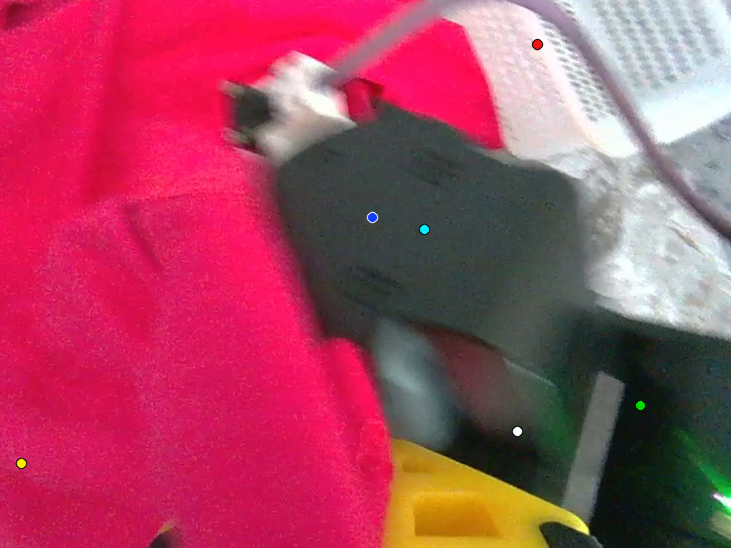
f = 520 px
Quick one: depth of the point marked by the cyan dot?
8.7 centimetres
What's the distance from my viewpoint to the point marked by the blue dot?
9.3 centimetres
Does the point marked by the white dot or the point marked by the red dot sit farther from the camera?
the point marked by the red dot
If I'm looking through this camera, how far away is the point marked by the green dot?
13.0 centimetres
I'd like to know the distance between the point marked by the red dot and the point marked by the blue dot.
33.0 centimetres
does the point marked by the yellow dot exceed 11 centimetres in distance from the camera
yes
